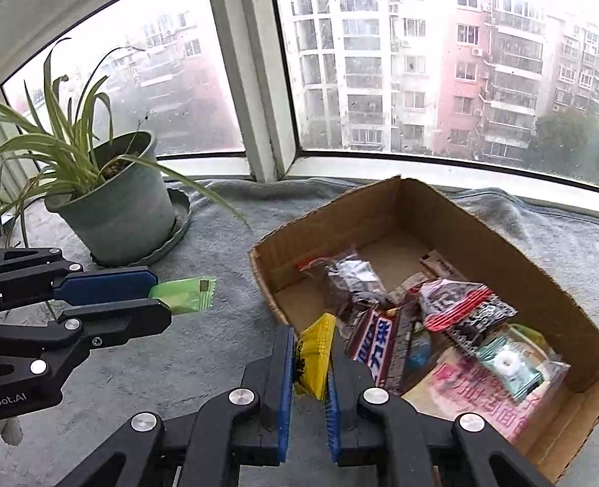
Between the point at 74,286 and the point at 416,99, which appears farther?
the point at 416,99

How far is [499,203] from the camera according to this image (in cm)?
30.9

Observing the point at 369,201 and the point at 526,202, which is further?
the point at 526,202

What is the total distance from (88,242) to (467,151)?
47.2 centimetres

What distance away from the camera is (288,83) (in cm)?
35.0

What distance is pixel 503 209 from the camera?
306 mm

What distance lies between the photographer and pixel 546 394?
0.129 metres

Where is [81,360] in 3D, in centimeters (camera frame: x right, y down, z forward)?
(-9.6, 5.0, 10.7)

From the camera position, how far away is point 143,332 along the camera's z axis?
13.5 centimetres

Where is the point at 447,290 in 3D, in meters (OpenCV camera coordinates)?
(0.101, 0.031, 0.197)

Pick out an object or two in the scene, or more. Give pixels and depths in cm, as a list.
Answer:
- yellow snack packet (316,359): 9.5 cm
- green packet (186,294): 15.4 cm

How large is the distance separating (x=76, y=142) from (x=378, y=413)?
353 millimetres

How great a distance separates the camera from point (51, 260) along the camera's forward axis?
14.9 cm

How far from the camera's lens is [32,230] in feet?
1.521

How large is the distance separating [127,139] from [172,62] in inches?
4.89

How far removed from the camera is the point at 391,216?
305 millimetres

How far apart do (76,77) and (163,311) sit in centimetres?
51.9

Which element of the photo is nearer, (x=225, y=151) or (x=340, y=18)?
(x=340, y=18)
